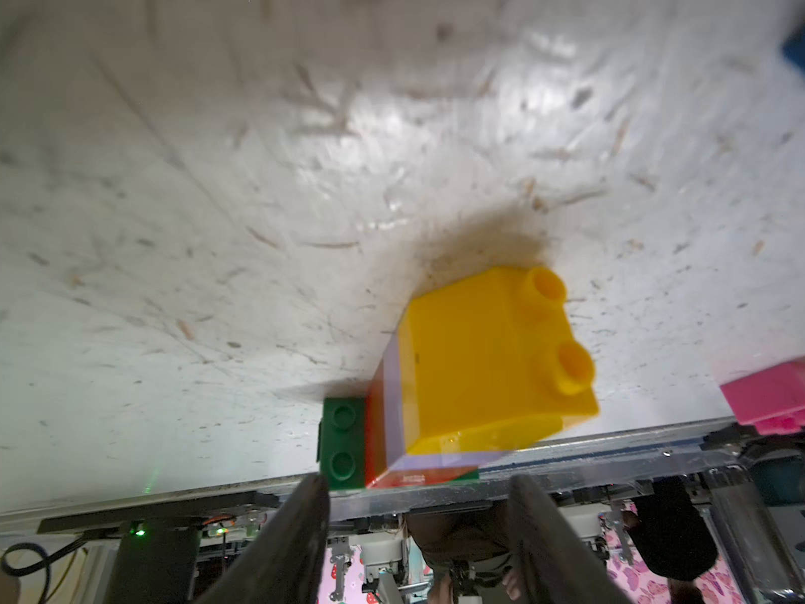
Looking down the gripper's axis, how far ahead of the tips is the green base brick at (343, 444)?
About 2.9 cm, forward only.

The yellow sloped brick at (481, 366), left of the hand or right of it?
Hmm, right.

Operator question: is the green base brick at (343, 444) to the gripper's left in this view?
Yes.

